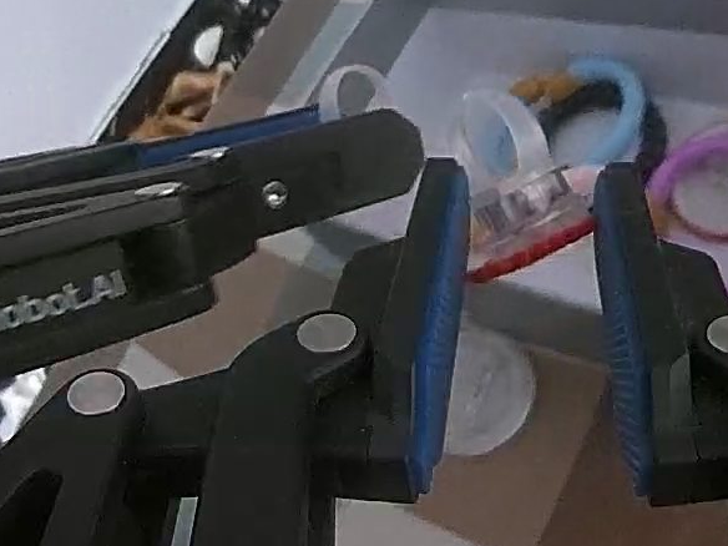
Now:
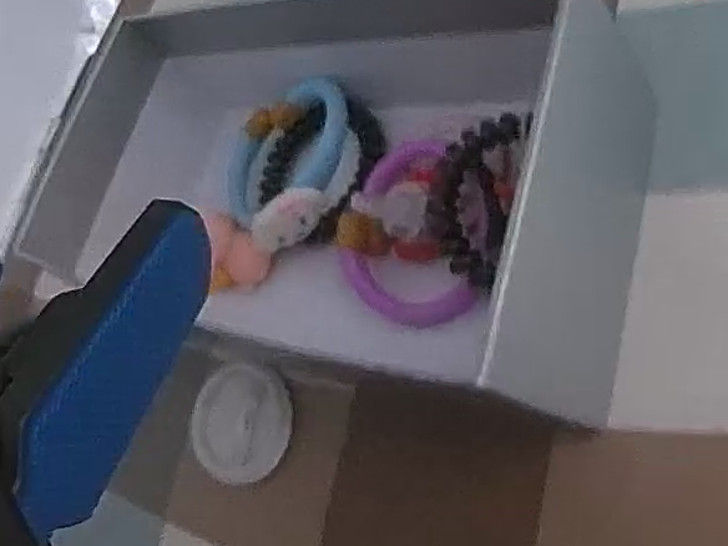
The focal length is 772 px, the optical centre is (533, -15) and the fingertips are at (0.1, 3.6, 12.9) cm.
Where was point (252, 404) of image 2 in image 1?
[488, 376]
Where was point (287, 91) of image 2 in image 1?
[566, 63]
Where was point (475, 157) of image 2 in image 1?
out of view
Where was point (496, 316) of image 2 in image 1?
out of view
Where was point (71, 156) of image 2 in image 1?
[329, 89]
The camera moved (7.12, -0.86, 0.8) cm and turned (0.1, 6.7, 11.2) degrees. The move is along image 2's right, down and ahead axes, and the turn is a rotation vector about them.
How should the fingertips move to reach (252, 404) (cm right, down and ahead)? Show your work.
Match in image 1: (488, 376)
Lens distortion: too large to triangulate
Estimated depth ≈ 20.1 cm
Right of the camera ≈ -8.7 cm
Down from the camera ≈ 12.9 cm
From the fingertips = (right, down, depth) - fingertips = (-8.7, 12.9, 20.1) - (0.1, 3.6, 12.9) = (-8.8, 9.3, 7.2) cm
Between the fingers? no
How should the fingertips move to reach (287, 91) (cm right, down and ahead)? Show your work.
Match in image 1: (566, 63)
Lens distortion: small
With the camera's turn undone = (566, 63) rotated by (-0.1, -6.7, -11.2) degrees = (491, 65)
Shift in x = 491 - 287 = 204 px
Pixels from centre = 491 - 533 = -42 px
Depth = (focal length * move right - pixels from centre * move ahead) / shift = (772 * 7.12 - (-42) * 0.8) / 204 = (5496.64 - (-33.6)) / 204 = 5530.24 / 204 = 27.1 cm
Right of the camera ≈ -9.0 cm
Down from the camera ≈ 3.9 cm
From the fingertips = (right, down, depth) - fingertips = (-9.0, 3.9, 27.1) - (0.1, 3.6, 12.9) = (-9.1, 0.3, 14.2) cm
Between the fingers? no
